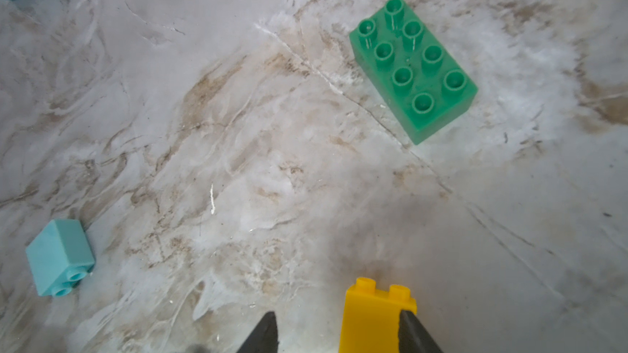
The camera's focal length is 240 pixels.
Depth reading at the small light-blue brick seen at (58, 253)? Roughly is fine.
Answer: around 17 cm
How far apart sideways are the gripper tips and the small light-blue brick seen at (58, 253), and in what direction? Roughly is fine.
Answer: left by 19 cm
